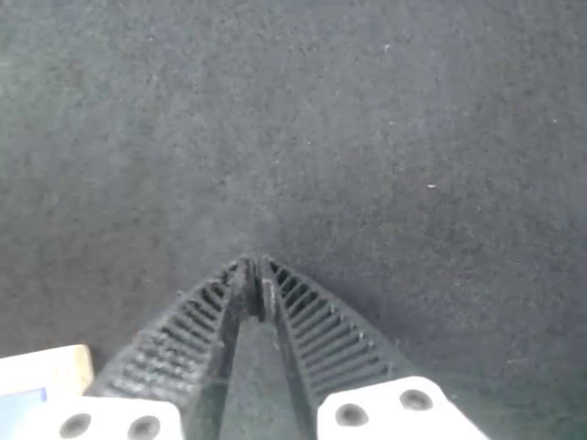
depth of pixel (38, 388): 13 cm.
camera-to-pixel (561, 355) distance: 13 cm.
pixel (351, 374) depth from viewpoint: 8 cm.
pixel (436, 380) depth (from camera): 13 cm.
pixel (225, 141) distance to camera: 14 cm.
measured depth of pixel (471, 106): 13 cm.
